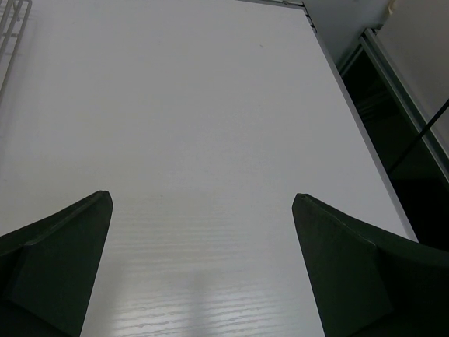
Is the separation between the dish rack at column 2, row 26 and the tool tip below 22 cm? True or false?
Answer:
False.
